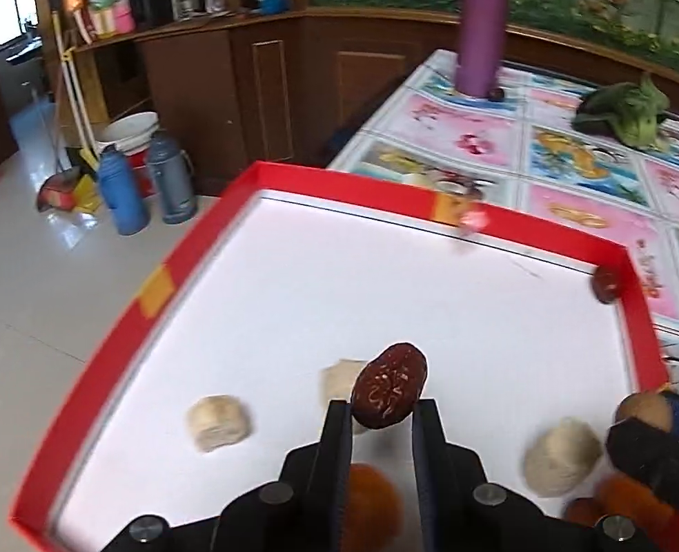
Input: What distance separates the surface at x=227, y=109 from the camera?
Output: 141.1 centimetres.
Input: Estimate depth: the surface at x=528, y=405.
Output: 18.1 centimetres.
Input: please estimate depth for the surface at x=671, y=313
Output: 22.8 centimetres.
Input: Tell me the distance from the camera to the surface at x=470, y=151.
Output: 38.5 centimetres.
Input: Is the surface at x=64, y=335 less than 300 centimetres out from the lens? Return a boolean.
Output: True
